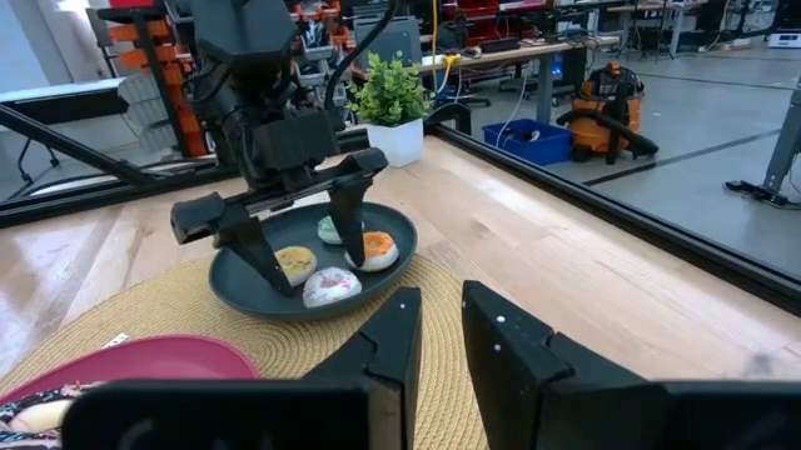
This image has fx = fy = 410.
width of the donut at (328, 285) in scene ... 4.5cm.
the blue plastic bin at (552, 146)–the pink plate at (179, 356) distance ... 269.1cm.
